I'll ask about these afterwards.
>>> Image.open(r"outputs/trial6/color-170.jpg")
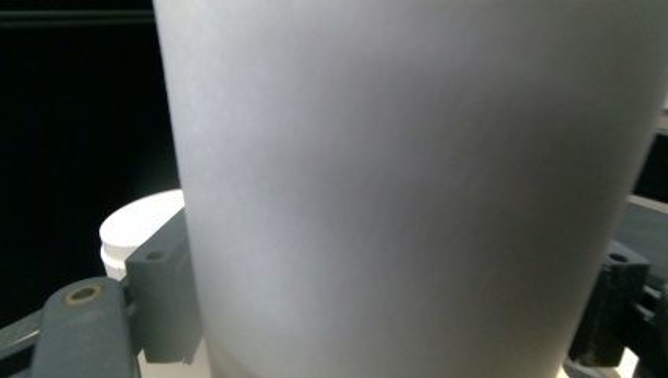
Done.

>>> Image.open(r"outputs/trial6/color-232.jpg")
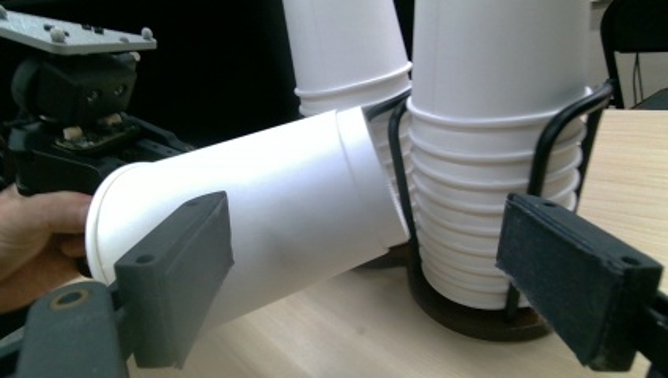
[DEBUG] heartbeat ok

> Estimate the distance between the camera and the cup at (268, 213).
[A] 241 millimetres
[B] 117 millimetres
B
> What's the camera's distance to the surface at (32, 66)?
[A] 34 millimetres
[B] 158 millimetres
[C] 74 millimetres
B
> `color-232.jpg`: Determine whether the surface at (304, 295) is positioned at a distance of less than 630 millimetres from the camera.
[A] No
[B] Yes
B
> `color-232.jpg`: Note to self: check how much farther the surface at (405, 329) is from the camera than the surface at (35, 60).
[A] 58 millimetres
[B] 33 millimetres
A
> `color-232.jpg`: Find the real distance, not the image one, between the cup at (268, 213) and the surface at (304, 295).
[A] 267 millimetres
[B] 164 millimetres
B
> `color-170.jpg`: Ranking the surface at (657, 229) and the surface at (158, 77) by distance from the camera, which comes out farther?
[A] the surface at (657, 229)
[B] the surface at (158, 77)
B
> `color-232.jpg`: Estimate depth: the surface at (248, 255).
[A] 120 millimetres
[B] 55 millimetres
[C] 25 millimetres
A
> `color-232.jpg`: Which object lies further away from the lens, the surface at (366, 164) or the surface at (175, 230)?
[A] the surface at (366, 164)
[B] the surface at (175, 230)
A
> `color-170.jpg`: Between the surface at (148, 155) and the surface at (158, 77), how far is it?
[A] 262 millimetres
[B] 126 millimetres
A
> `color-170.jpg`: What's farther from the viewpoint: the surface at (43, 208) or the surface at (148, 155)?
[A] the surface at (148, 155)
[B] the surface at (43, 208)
A
